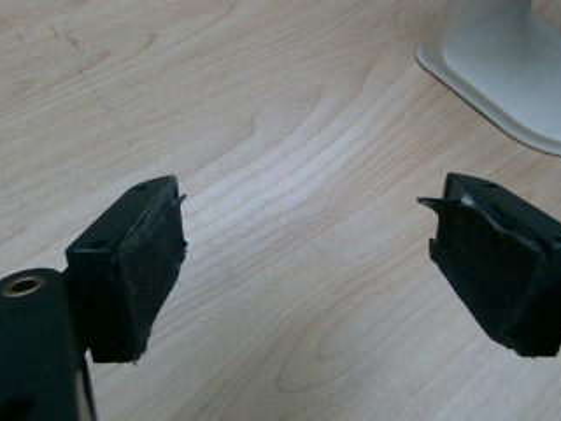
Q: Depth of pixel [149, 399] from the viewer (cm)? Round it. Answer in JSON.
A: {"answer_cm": 15}
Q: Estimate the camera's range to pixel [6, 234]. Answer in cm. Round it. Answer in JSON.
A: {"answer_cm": 18}
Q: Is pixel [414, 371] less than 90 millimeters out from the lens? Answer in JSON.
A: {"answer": false}
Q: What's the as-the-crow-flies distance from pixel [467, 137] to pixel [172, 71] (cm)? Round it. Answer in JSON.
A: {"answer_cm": 19}
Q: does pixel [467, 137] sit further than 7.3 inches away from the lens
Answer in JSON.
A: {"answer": true}
